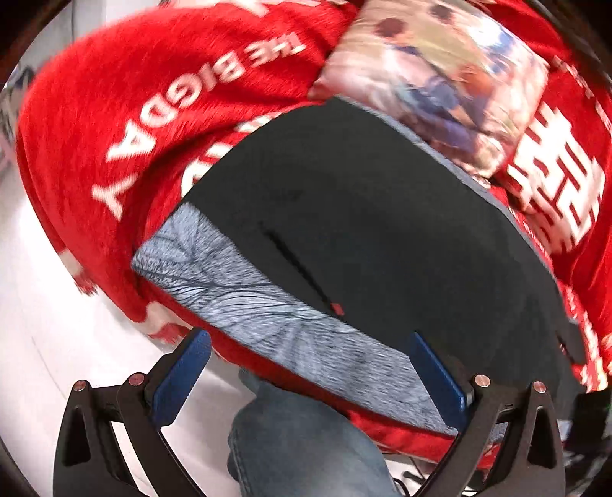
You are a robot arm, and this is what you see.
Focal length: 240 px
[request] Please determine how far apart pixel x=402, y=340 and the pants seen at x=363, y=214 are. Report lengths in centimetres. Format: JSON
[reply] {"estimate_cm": 10.3}
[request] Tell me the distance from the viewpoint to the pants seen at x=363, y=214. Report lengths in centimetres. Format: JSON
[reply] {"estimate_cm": 18.3}
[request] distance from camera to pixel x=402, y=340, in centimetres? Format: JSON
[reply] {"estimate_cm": 16.0}
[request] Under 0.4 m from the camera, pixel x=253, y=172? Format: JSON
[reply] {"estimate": true}
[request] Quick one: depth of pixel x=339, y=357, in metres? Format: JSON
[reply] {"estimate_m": 0.147}
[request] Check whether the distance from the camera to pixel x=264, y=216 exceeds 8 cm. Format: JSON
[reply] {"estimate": true}
